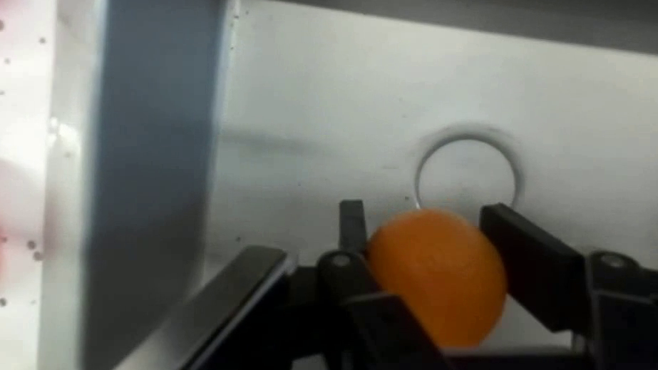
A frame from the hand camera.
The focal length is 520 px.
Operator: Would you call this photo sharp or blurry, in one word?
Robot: Blurry
Operator: So how far away from us is the spot at (x=313, y=114) in this picture? Measure in cm. Round it.
Robot: About 21 centimetres
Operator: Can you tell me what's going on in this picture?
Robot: A black gripper is holding a round orange object over a shiny grey metal surface that looks like a sink or tray.
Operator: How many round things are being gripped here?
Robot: Just one
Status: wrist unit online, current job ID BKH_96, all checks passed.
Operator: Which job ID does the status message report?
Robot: The status message reports job ID BKH_96.
